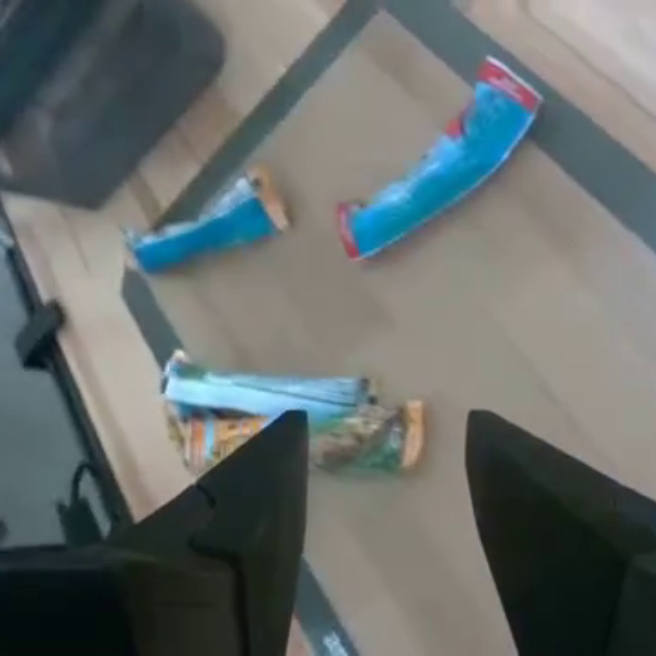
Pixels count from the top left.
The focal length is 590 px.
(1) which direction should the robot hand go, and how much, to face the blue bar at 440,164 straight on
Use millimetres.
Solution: right by 45 mm; up by 29 mm
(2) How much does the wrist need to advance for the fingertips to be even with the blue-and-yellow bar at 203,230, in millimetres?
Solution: 287 mm
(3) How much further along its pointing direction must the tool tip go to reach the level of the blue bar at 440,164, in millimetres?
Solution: 226 mm
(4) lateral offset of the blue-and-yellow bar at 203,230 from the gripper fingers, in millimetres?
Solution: left by 95 mm
